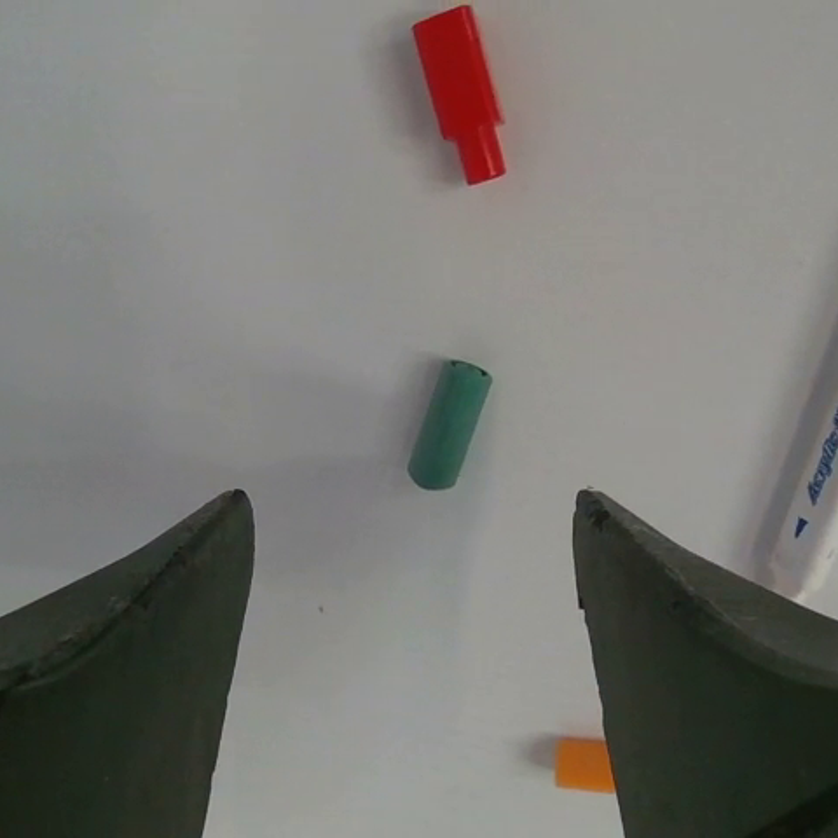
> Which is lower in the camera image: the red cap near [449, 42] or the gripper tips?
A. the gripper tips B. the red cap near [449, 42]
A
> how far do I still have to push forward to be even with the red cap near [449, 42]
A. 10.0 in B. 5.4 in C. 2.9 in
C
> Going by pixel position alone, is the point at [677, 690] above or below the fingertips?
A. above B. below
B
